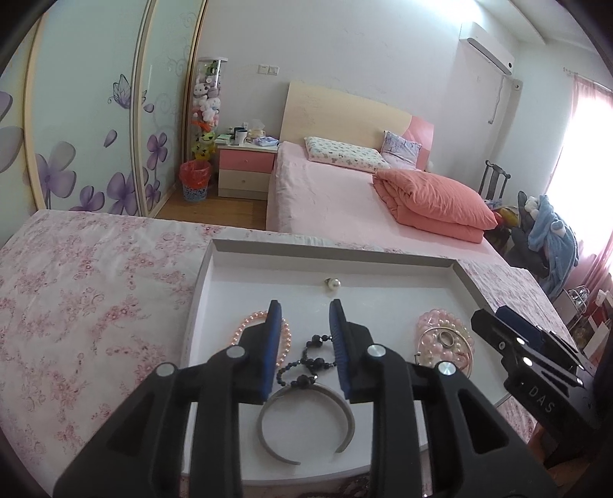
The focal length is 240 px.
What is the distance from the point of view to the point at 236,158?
1.682 metres

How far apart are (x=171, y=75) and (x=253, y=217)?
131.2cm

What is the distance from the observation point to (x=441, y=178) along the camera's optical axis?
47.65 inches

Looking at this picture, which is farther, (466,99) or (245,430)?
(466,99)

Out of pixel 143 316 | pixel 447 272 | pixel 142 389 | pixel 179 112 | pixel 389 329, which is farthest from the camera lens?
pixel 179 112

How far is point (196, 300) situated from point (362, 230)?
90.5 cm

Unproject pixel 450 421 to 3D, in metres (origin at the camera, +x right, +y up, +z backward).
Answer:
(0.040, -0.048, -0.043)

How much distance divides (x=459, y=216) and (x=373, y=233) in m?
0.544

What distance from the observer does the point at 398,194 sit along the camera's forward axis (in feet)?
3.932

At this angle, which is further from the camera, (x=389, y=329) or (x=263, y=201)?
(x=263, y=201)

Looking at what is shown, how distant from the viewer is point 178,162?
179.8cm

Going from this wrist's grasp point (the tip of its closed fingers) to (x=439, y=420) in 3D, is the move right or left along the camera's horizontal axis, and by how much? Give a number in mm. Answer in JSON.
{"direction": "right", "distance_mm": 41}

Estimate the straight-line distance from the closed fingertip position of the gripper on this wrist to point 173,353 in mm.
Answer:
118

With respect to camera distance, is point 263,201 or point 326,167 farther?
point 263,201

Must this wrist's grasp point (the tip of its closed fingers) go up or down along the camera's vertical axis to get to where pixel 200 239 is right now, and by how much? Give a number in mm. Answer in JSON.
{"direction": "up", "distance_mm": 48}

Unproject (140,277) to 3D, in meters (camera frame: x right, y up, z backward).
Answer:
(-0.174, -0.029, -0.202)

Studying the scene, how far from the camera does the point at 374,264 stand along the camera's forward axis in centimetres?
27.1

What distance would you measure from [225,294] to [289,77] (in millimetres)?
2062

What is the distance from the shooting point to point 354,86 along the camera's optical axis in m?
1.699

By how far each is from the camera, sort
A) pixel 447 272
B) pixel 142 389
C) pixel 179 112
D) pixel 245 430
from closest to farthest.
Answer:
1. pixel 142 389
2. pixel 245 430
3. pixel 447 272
4. pixel 179 112

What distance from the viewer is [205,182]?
1689 mm

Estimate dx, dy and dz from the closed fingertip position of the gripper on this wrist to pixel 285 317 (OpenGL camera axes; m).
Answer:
(-0.018, -0.027, -0.078)

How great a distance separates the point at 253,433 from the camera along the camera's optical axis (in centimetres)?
12.1

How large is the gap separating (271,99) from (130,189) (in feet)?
4.470

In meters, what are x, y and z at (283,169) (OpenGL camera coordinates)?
(-0.137, 0.502, -1.415)

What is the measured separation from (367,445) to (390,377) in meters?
0.121

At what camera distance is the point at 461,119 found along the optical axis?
1.894 meters
